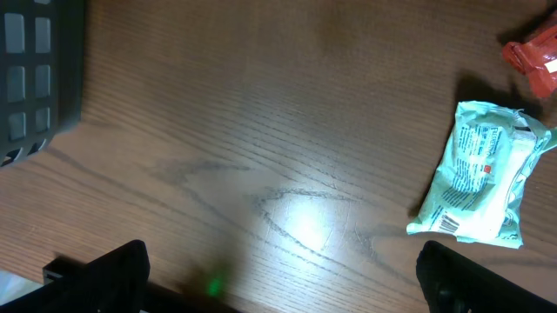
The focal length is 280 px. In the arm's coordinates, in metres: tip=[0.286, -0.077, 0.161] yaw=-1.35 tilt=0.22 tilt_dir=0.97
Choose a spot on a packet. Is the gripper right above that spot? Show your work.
Packet: pixel (499, 139)
Where the gripper would land: (308, 139)
Error right in the picture ~ 0.134 m
Error up in the picture ~ 0.018 m
Picture right, in the arm's axes = (cos(yaw), sin(yaw)) = (cos(-1.35), sin(-1.35)) = (0.219, -0.976)
Picture up, in the arm's axes = (-sin(yaw), cos(yaw)) = (0.976, 0.219)
Move = error right * picture right + error up * picture up = 0.134 * (0.219, -0.976) + 0.018 * (0.976, 0.219) = (0.047, -0.127) m
New position = tip + move = (0.286, -0.077) + (0.047, -0.127) = (0.333, -0.204) m
Length of the move = sqrt(0.047**2 + (-0.127)**2) = 0.135 m
Lined up (within 0.02 m)? 0.135 >= 0.02, so no
